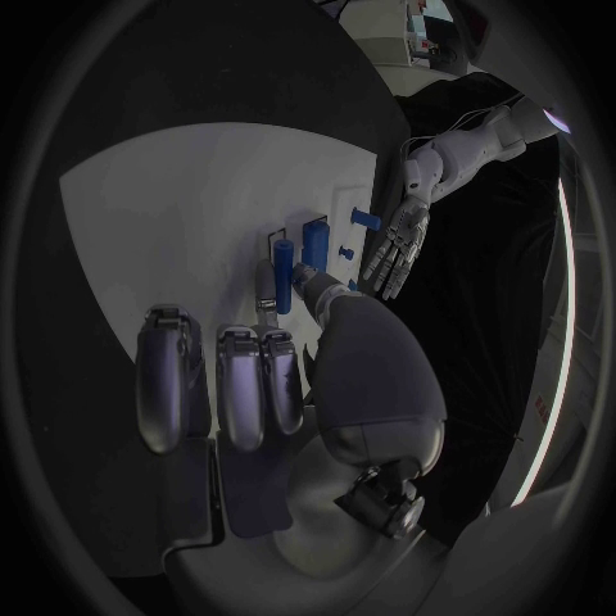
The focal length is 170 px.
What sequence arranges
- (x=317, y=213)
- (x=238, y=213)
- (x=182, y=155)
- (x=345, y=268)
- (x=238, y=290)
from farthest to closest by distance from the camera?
1. (x=345, y=268)
2. (x=317, y=213)
3. (x=238, y=290)
4. (x=238, y=213)
5. (x=182, y=155)

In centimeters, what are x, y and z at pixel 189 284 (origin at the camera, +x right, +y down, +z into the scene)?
(-7.5, -1.2, 9.8)

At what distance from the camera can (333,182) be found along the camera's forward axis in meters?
0.18

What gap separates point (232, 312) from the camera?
0.447 ft

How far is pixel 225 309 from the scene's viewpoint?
129mm

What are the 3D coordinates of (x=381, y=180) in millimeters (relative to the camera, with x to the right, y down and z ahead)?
(177, -229, 327)

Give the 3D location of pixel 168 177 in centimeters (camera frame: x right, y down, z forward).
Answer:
(-7.3, -5.6, 6.6)

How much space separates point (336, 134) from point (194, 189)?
0.549 feet

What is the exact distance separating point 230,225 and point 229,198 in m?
0.01

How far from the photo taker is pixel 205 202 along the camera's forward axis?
0.292ft

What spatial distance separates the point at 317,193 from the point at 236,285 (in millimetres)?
115

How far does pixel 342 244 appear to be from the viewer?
0.25m

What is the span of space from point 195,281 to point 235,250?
0.112 ft

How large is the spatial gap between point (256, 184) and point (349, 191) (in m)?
0.15

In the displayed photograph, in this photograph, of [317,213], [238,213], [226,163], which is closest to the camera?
[226,163]

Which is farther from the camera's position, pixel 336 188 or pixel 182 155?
pixel 336 188

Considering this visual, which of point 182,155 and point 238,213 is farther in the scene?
point 238,213

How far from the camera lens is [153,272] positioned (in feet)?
0.25

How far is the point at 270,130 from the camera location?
103 mm

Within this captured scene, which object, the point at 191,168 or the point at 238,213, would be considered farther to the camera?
the point at 238,213

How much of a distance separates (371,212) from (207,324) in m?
0.35

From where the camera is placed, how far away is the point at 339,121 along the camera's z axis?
15.6 centimetres

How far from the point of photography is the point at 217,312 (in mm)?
123
